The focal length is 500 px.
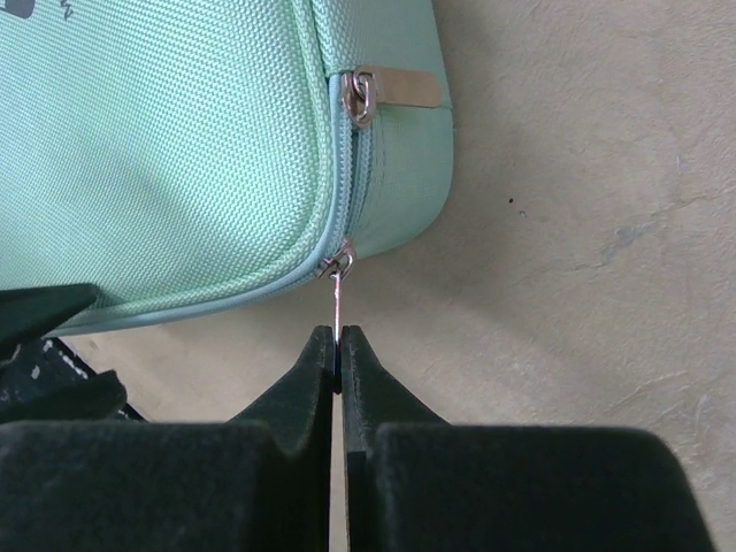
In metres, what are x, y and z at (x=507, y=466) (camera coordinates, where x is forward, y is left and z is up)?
(0.033, -0.009, -0.013)

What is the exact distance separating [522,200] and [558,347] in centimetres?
5.9

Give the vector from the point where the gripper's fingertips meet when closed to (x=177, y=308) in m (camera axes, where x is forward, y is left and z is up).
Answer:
(0.009, 0.053, 0.007)

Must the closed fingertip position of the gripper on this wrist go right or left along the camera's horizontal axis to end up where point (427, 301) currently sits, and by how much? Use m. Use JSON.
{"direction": "right", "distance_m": 0.034}

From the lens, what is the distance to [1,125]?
17.9 centimetres

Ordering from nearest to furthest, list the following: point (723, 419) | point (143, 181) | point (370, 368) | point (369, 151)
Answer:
point (370, 368)
point (369, 151)
point (143, 181)
point (723, 419)

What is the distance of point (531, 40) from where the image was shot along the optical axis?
0.604 feet

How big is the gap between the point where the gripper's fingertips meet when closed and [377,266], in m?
0.080

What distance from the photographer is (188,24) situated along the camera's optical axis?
0.136m

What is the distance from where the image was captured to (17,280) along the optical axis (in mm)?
187

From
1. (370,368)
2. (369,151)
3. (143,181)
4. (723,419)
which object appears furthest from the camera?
(723,419)

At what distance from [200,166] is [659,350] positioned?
0.168 meters

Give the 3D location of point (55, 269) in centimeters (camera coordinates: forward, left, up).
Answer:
(17.8, 11.5, 0.2)

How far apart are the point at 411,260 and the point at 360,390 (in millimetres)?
129

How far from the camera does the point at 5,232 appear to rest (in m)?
0.186

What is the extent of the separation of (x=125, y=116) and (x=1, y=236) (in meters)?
0.084

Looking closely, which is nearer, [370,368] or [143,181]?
[370,368]

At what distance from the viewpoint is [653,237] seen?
0.581 feet

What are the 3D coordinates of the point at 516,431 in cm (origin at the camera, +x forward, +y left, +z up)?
(3.5, -1.0, -1.1)

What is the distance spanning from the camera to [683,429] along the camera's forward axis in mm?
182

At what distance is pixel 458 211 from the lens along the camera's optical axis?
205 millimetres

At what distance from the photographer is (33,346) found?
0.353 metres

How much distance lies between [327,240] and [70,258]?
4.12 inches

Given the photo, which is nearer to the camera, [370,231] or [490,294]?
[370,231]

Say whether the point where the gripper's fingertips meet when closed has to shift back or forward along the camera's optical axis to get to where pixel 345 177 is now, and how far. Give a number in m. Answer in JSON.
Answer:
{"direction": "back", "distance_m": 0.021}

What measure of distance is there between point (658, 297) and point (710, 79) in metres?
0.072

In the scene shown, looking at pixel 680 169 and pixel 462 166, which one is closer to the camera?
pixel 680 169
